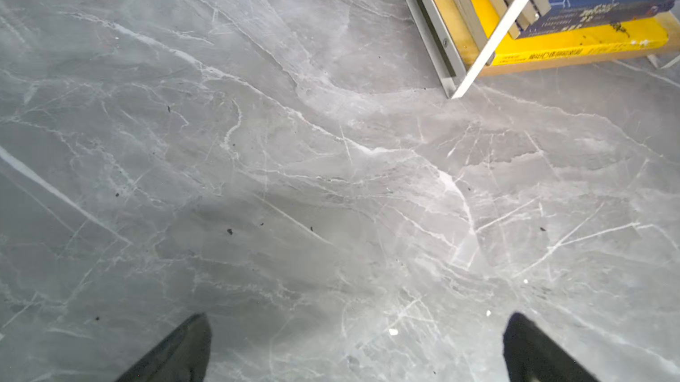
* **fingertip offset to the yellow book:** 10.9 inches right, 2.3 inches up, 9.8 inches forward
